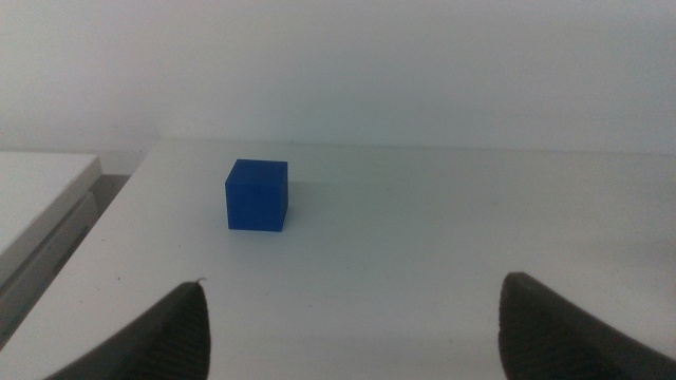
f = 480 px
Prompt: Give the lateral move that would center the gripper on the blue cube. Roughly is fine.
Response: Measured left/right from the fingertips, the blue cube sits 3 inches to the left.

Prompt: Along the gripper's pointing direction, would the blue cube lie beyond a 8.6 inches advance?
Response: Yes

